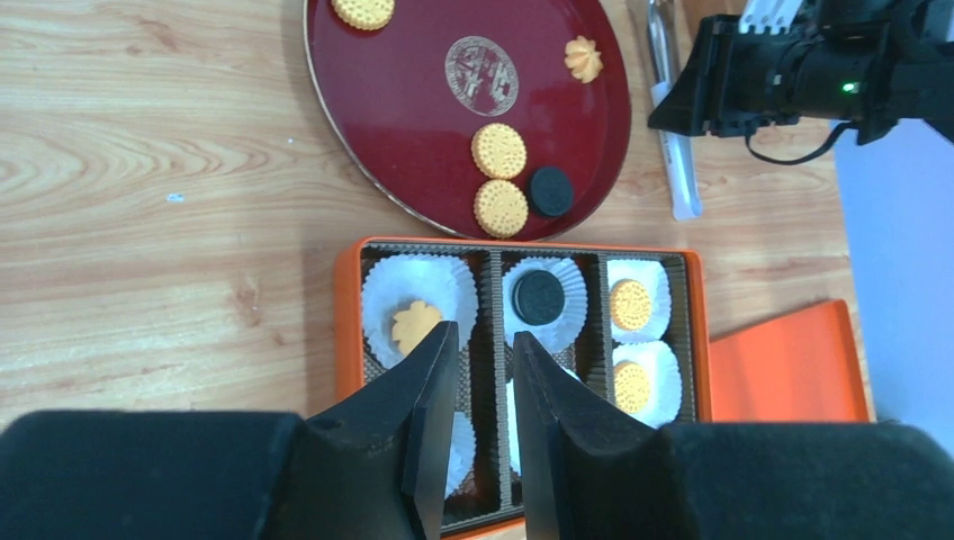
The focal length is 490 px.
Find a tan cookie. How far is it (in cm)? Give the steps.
Position in the image: (415, 321)
Endpoints: (395, 340), (429, 306)
Size in the image = √((429 − 395)² + (340 − 306)²) = 48 px
Physical size ≈ 3.5 cm
Depth = focal length × physical size ÷ size in the image = 490 × 3.5 ÷ 48 = 35.7 cm
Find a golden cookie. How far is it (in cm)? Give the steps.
Position in the image: (498, 149)
Endpoints: (498, 123), (498, 178)
Size in the image = 178 − 123 = 55 px
Physical size ≈ 4.8 cm
Depth = focal length × physical size ÷ size in the image = 490 × 4.8 ÷ 55 = 42.8 cm
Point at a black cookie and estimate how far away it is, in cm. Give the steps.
Position in the image: (538, 289)
Endpoints: (538, 270), (538, 325)
Size in the image = 325 − 270 = 55 px
Physical size ≈ 4.6 cm
Depth = focal length × physical size ÷ size in the image = 490 × 4.6 ÷ 55 = 41.0 cm
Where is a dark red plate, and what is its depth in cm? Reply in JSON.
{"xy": [475, 50], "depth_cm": 41.7}
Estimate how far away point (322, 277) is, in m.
0.342
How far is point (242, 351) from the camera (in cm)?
31.4
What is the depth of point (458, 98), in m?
0.404
